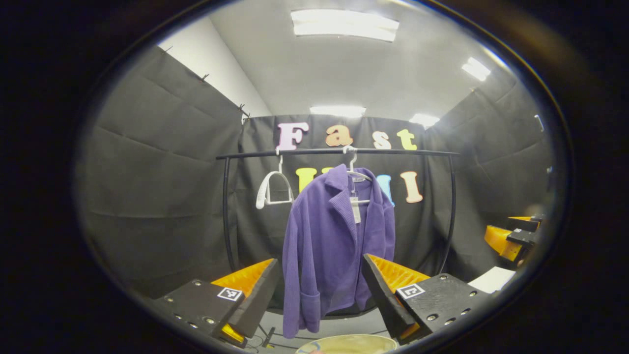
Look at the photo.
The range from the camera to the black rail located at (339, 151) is 51.3 centimetres.
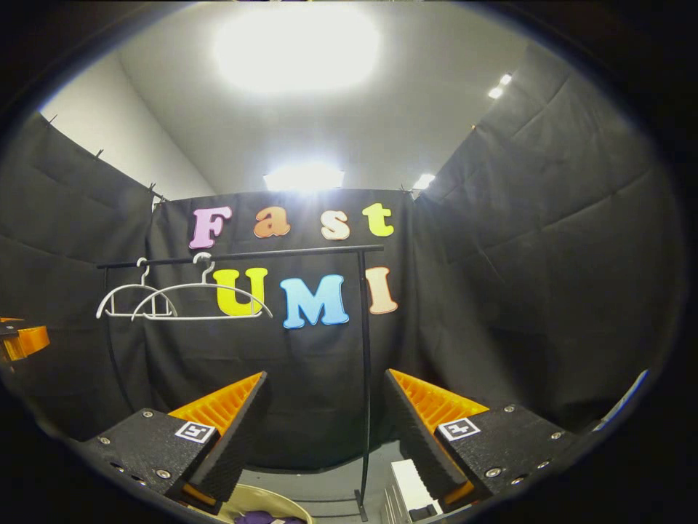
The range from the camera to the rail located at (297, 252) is 55.3 centimetres.
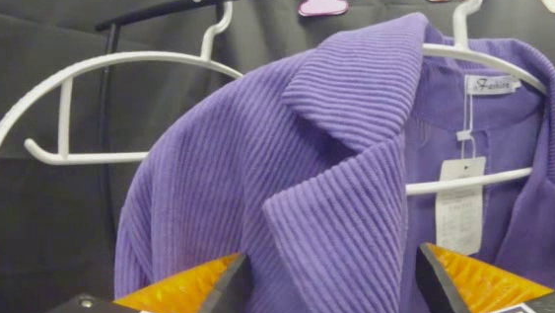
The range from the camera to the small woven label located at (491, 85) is 19.5 centimetres.
